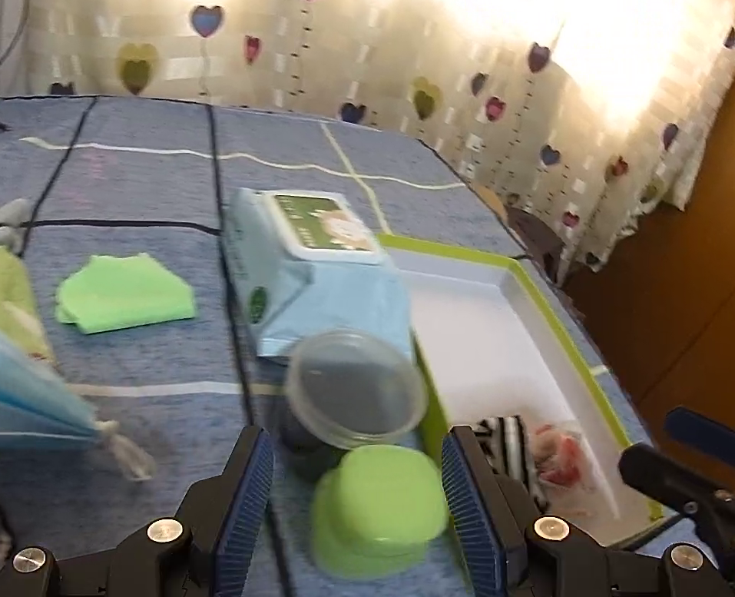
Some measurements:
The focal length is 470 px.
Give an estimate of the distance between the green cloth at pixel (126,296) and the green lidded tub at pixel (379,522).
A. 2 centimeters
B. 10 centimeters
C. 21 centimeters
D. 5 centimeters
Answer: C. 21 centimeters
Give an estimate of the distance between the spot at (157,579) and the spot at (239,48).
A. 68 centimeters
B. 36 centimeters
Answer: A. 68 centimeters
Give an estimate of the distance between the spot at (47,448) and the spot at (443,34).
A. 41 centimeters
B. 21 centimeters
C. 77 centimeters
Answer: C. 77 centimeters
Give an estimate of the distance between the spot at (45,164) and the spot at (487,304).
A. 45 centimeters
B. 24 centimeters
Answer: A. 45 centimeters
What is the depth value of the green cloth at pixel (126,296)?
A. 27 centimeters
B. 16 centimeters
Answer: A. 27 centimeters
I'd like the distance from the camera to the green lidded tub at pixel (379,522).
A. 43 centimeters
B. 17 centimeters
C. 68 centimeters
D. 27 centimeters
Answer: B. 17 centimeters
